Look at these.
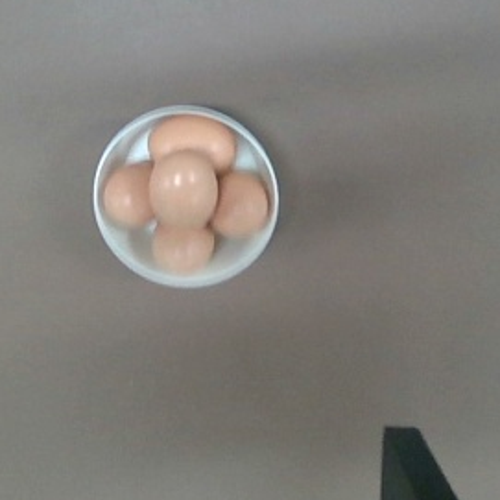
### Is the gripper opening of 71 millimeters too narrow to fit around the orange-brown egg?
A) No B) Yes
A

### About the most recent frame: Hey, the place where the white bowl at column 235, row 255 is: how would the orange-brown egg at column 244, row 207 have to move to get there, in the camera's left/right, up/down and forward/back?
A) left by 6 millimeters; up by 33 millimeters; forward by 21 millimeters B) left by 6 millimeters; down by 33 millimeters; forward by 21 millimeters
B

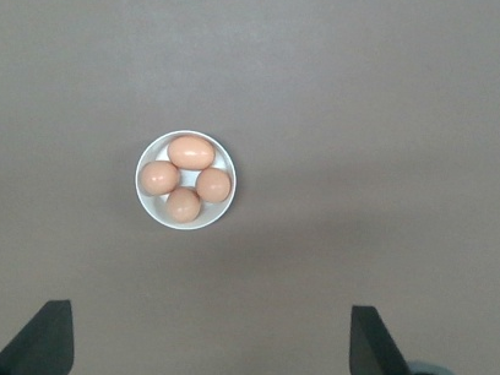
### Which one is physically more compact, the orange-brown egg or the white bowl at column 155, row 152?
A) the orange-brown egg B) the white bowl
A

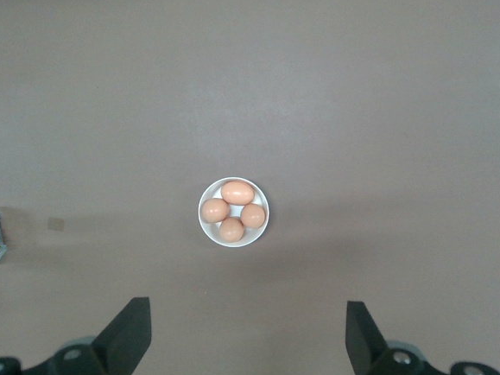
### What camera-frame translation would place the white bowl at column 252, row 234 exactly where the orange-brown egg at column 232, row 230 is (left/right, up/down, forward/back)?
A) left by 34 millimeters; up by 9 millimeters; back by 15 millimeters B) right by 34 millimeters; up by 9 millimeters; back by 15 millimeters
A

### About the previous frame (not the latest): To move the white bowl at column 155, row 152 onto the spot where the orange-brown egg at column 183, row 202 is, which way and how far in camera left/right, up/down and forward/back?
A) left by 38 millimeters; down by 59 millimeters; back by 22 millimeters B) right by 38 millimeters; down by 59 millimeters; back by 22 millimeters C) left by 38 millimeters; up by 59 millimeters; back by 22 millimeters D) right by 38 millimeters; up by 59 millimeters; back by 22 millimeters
B

